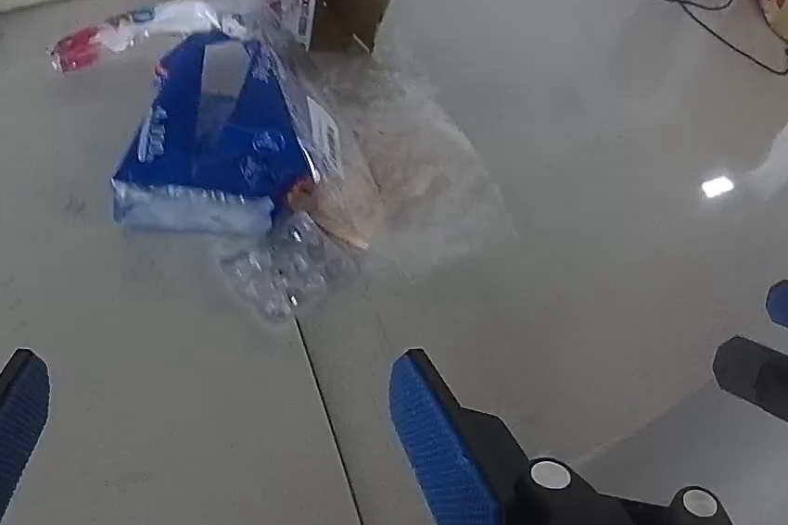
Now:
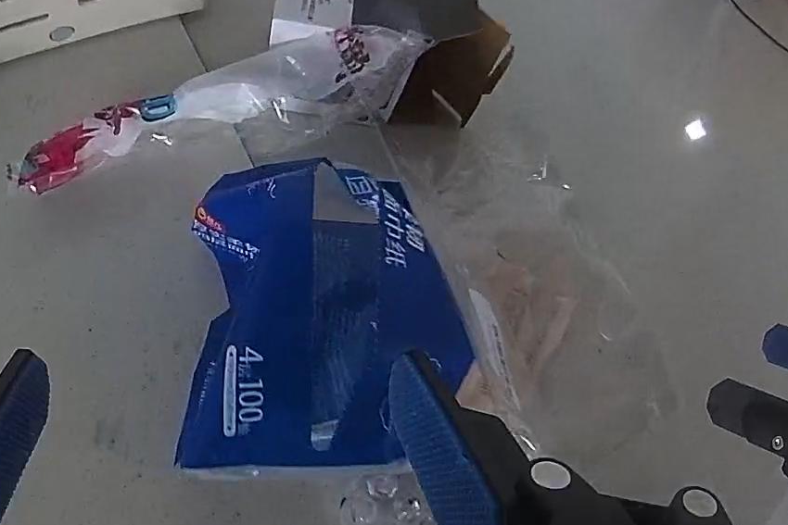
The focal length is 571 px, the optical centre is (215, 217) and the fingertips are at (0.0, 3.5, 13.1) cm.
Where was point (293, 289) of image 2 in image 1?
[189, 84]
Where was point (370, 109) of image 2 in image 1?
[292, 33]
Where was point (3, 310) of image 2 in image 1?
[25, 137]
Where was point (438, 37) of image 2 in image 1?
out of view
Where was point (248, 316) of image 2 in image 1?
[162, 94]
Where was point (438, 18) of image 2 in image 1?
out of view
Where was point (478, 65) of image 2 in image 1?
[371, 4]
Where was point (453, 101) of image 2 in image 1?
[362, 36]
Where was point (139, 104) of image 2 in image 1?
[133, 12]
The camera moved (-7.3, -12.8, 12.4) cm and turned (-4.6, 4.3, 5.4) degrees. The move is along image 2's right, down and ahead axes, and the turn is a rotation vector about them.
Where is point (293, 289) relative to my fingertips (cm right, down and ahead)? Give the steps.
Match in image 1: (189, 84)
Lens distortion: small
Corrected for the turn = (189, 84) rotated by (4.6, -4.3, -5.4) degrees = (130, 39)
Shift in y = 39 − 289 = -250 px
Pixels from centre = 39 − 217 = -178 px
Depth = (focal length × move down − pixels from centre × move ahead) ÷ shift = (571 × (-12.8) − (-178) × 12.4) ÷ (-250) = (-7308.8 − (-2207.2)) ÷ (-250) = -5101.6 ÷ (-250) = 20.4 cm
Right of the camera = (x − centre x) × depth ÷ focal length = (293 − 215) × 20.4 ÷ 571 = 2.8 cm
Down from the camera = (y − centre y) × depth ÷ focal length = (289 − 217) × 20.4 ÷ 571 = 2.6 cm
From the fingertips = (right, down, depth) − fingertips = (2.8, 2.6, 20.4) − (0.0, 3.5, 13.1) = (2.8, -0.9, 7.3) cm
Would the fingertips close on that exact spot? no
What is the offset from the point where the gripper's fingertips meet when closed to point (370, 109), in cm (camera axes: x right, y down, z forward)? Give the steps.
Match in image 1: (292, 33)
Lens distortion: small
Corrected for the turn = (292, 33) rotated by (4.6, -4.3, -5.4) degrees = (230, -22)
Shift in x = 230 − 370 = -140 px
Pixels from centre = 230 − 215 = 15 px
Depth = (focal length × move right − pixels from centre × move ahead) ÷ shift = (571 × (-7.3) − 15 × 12.4) ÷ (-140) = (-4168.3 − 186) ÷ (-140) = -4354.3 ÷ (-140) = 31.1 cm
Right of the camera ≈ 8.8 cm
Down from the camera ≈ -6.1 cm
From the fingertips = (right, down, depth) − fingertips = (8.8, -6.1, 31.1) − (0.0, 3.5, 13.1) = (8.8, -9.6, 18.0) cm
Would the fingertips close on that exact spot? no
